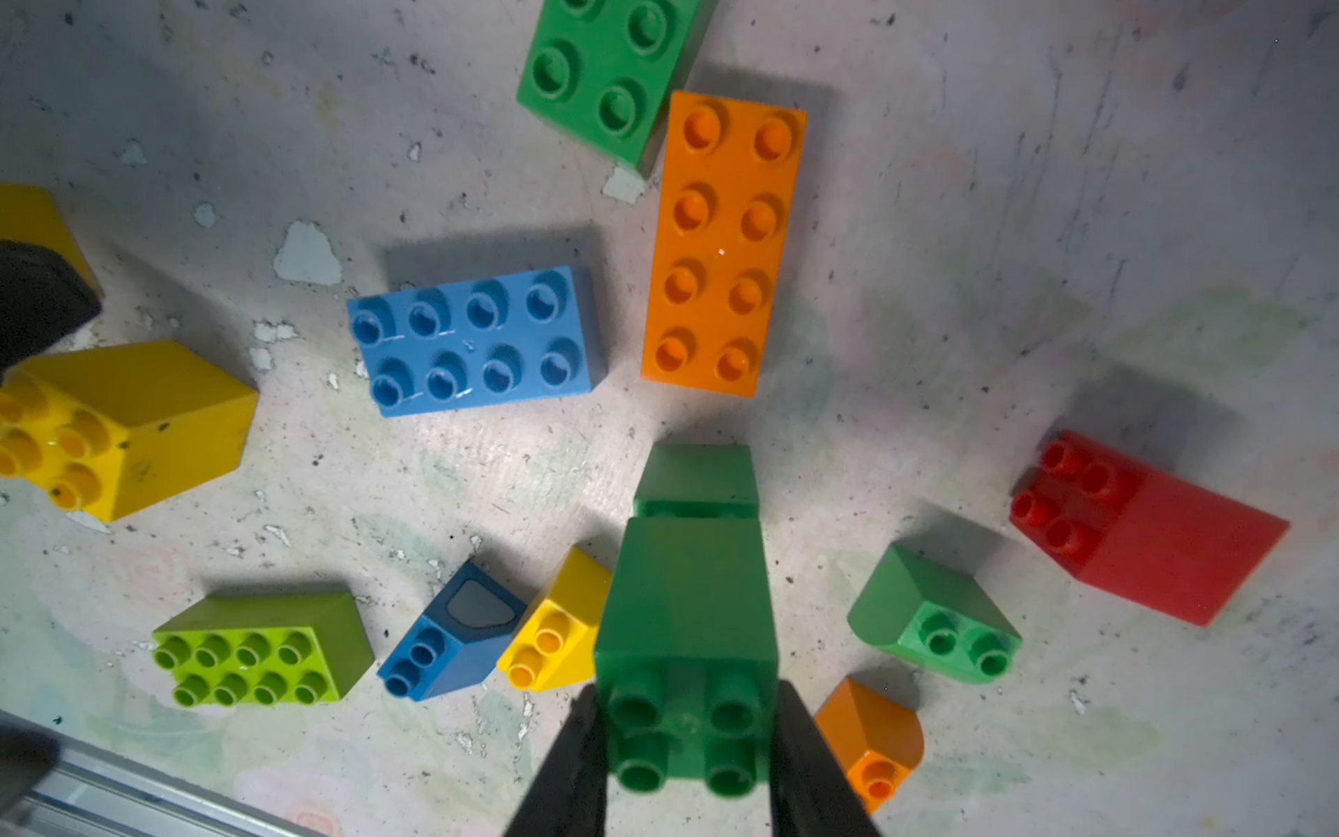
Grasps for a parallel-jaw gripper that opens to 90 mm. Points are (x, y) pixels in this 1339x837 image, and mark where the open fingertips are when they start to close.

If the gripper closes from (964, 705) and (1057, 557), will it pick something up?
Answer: No

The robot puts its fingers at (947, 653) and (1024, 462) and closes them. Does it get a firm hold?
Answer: No

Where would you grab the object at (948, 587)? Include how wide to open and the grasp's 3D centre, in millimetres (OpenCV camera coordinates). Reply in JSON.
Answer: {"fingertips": [[886, 660], [960, 538]], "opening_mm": 48, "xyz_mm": [80, 52, 155]}

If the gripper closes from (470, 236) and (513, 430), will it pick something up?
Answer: Yes

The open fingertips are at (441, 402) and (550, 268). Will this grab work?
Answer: No

